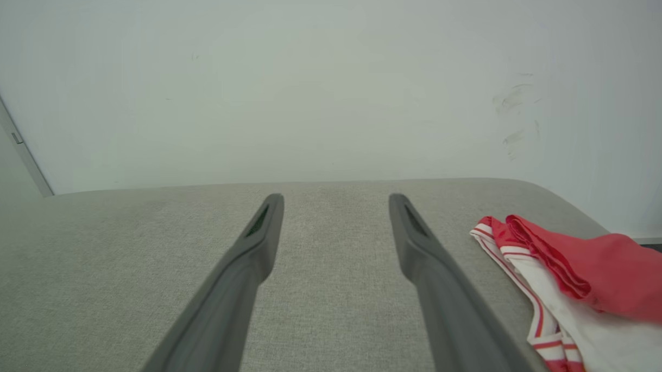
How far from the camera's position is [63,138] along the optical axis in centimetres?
77.9

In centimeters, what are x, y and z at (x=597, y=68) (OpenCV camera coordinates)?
(57.3, -25.4, 53.8)

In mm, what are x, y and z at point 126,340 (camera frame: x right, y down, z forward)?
(-184, 139, 231)

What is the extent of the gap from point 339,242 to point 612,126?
722mm

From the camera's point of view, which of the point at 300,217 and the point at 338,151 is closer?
the point at 300,217

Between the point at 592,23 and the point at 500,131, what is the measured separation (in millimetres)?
267

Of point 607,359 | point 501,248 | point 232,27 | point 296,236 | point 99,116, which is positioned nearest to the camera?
point 607,359

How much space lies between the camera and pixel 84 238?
0.375 metres

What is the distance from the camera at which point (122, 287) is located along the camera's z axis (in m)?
0.283

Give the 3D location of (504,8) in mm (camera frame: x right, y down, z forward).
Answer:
(350, -359, 518)

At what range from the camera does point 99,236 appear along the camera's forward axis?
1.245 ft

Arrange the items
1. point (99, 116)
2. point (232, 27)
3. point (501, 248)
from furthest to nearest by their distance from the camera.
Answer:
point (99, 116), point (232, 27), point (501, 248)

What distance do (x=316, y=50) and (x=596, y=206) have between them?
2.678ft

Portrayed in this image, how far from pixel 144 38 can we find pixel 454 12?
712 millimetres

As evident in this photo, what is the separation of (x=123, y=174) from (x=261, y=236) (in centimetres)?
95.4

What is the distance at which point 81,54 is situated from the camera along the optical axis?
2.172 ft

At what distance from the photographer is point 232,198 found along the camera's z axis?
461 millimetres

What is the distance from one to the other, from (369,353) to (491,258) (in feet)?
0.574

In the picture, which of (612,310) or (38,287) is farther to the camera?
(38,287)

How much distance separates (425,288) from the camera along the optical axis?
7.5 centimetres

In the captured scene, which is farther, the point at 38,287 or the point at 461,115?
the point at 461,115

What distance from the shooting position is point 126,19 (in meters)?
0.615

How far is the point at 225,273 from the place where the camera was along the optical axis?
0.238ft
